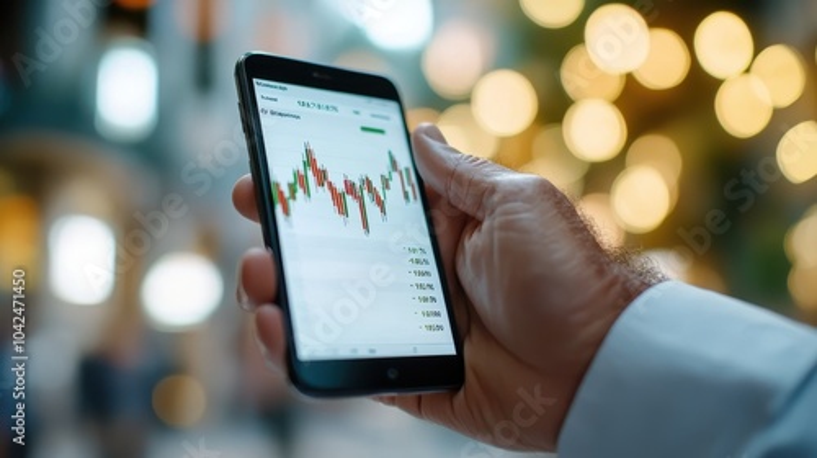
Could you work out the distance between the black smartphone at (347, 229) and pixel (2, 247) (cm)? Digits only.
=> 26.8
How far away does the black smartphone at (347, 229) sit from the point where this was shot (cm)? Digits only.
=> 55.0
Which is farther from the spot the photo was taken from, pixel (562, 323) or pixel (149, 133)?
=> pixel (149, 133)
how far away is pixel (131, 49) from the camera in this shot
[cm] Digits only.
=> 80.2
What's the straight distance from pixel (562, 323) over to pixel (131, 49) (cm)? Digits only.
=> 37.6
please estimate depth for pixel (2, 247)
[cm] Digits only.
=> 73.7
